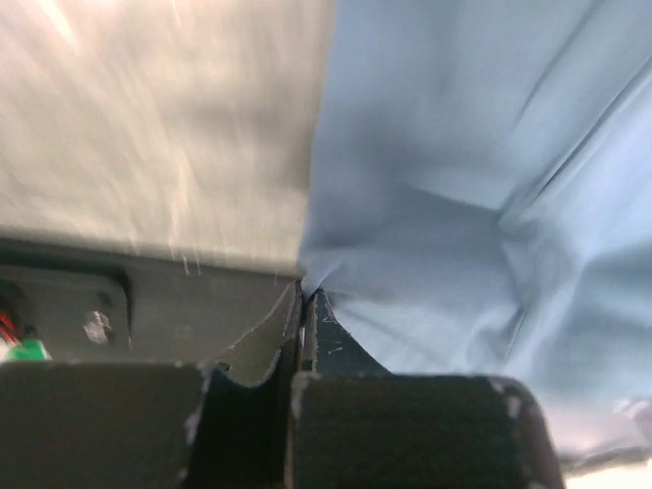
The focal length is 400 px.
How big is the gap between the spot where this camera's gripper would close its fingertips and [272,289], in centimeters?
8.0

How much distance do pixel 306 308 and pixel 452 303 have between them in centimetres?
10.3

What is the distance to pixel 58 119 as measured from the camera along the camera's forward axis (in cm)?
14.4

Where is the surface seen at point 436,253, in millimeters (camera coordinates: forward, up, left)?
(186, -3, -52)

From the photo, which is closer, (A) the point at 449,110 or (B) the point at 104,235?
(A) the point at 449,110

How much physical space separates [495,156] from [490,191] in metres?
0.02

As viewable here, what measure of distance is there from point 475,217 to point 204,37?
0.13 meters

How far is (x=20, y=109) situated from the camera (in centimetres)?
14.0

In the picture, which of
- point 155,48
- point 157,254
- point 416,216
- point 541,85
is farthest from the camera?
point 157,254

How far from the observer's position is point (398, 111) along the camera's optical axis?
0.15 meters

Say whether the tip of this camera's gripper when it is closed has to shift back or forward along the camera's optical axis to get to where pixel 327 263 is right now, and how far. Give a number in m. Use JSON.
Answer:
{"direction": "forward", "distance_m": 0.031}

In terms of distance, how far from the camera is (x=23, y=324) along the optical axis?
220 mm

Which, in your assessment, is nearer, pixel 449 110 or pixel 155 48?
pixel 155 48

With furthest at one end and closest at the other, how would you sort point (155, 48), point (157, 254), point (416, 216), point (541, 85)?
1. point (157, 254)
2. point (416, 216)
3. point (541, 85)
4. point (155, 48)

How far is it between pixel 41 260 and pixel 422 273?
18.7 cm

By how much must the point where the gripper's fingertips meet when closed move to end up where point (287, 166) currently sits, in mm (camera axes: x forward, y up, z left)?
(18, 51, 9)

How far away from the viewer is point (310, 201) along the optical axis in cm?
17.8

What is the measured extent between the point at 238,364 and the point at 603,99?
16.6 centimetres

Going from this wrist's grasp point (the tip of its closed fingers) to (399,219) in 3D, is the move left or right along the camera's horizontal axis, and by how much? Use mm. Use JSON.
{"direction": "right", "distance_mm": 40}

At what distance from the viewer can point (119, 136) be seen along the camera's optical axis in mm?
151

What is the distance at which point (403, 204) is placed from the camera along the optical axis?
0.18m

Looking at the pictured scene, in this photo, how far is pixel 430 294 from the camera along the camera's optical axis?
0.629 ft

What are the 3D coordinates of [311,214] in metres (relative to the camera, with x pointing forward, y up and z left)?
(0.180, 0.015, 0.006)

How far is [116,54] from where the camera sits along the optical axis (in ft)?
0.42

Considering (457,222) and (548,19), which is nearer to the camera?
(548,19)

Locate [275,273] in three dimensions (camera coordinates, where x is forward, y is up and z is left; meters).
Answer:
(0.219, -0.014, 0.027)

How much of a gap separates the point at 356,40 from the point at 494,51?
49 mm
